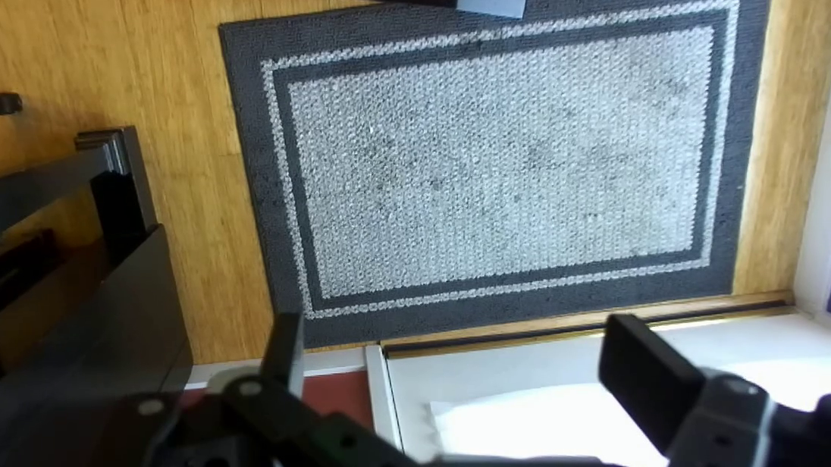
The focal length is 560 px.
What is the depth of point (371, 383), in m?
1.435
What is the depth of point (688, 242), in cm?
145.4
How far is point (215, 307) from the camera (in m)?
1.469
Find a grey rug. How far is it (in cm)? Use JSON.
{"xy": [505, 167], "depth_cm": 134.2}
